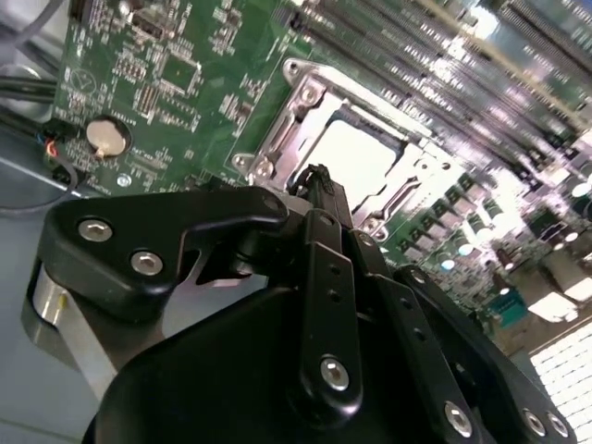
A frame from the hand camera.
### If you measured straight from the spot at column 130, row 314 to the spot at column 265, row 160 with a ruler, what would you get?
13 cm

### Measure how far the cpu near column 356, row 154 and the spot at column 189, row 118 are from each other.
9 cm

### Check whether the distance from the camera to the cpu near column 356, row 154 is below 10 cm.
nope

